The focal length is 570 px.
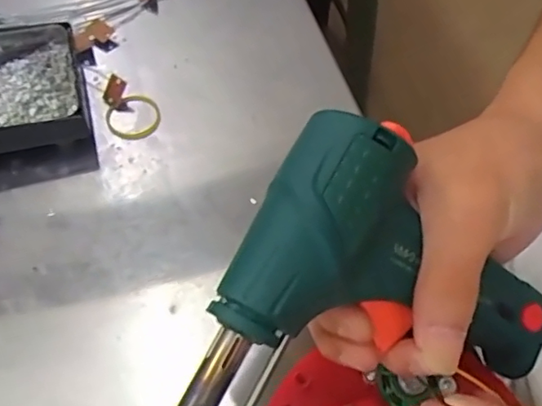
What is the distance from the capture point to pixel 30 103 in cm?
31.1

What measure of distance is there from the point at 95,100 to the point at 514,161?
0.773ft

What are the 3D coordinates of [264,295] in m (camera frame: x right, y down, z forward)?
(-0.002, 0.031, 0.193)

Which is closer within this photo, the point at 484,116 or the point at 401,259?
the point at 401,259

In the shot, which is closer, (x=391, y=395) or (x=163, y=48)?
(x=391, y=395)

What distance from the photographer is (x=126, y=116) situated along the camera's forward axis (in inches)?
13.32

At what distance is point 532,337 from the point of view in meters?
0.249

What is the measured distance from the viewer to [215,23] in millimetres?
383

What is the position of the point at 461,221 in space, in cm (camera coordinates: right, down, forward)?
(7.1, 0.7, 21.3)

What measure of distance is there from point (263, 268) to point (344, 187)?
0.040 meters

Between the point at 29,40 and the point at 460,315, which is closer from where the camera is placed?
the point at 460,315

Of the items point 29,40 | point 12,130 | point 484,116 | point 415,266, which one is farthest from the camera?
point 29,40

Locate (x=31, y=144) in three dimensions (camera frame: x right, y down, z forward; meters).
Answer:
(-0.130, -0.032, 0.309)

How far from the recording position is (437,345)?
207 mm

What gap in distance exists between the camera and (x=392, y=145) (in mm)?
205

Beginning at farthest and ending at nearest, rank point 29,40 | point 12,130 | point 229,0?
point 229,0, point 29,40, point 12,130

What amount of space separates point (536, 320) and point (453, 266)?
6.8cm

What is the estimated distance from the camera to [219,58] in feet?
1.207

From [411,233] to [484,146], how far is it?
0.047 m

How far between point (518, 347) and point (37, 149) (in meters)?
0.263

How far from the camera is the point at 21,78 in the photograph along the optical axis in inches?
12.51

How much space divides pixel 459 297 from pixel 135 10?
0.936 ft

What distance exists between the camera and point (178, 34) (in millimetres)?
370
